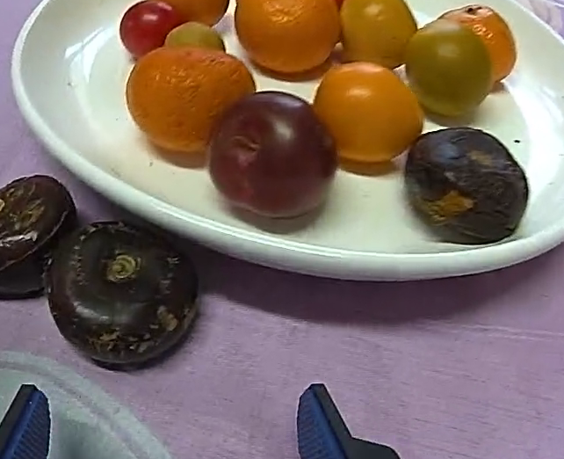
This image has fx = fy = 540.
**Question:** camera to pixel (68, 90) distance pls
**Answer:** 20.0 cm

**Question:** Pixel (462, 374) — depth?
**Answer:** 15.1 cm

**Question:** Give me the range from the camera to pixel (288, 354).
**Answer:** 15.1 cm

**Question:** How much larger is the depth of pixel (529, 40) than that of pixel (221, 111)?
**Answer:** 7.9 cm

